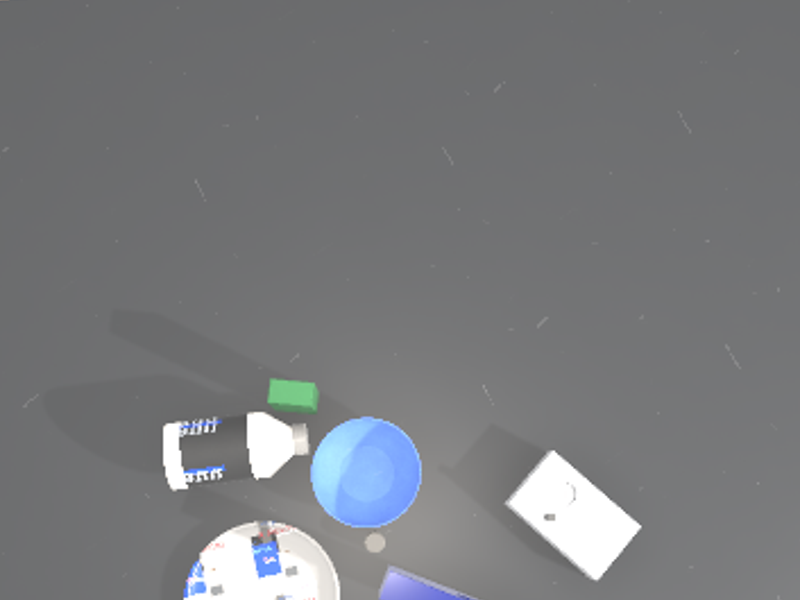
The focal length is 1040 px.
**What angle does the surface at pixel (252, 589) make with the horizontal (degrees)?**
Approx. 0 degrees.

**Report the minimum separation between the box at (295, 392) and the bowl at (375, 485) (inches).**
Approx. 1.0 in.

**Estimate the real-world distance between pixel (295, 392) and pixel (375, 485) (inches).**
Approx. 5.5 in.

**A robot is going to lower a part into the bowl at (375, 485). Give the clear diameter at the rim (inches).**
Approx. 4.1 in.

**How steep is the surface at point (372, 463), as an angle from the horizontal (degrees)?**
Approx. 0 degrees.

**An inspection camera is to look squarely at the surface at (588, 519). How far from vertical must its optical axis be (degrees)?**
Approx. 0 degrees.

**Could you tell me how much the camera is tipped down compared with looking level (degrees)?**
Approx. 79 degrees.

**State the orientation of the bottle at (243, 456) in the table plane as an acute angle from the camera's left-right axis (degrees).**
Approx. 7 degrees.

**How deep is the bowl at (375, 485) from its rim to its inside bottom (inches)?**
Approx. 1.4 in.

